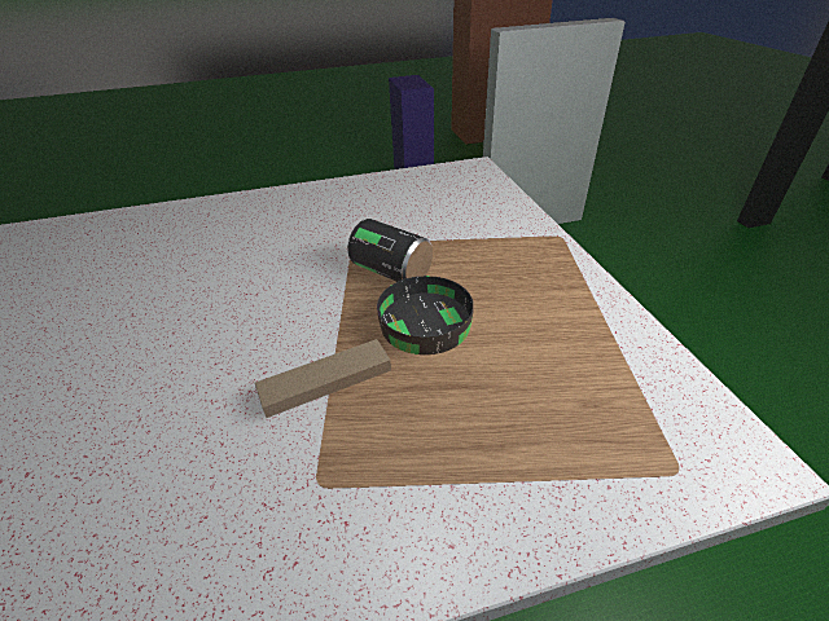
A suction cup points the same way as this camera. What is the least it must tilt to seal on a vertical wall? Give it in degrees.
40°
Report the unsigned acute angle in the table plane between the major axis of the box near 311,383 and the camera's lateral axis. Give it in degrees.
26°
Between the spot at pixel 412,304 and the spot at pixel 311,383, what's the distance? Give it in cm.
19.1 cm
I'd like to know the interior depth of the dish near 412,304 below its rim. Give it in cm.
2.8 cm
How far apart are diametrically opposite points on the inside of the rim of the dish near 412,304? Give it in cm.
12.3 cm
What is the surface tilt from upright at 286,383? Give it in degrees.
90°
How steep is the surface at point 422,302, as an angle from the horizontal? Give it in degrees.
0°
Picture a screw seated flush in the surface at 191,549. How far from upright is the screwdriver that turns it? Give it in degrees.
0°
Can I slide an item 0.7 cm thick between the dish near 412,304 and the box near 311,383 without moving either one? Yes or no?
yes
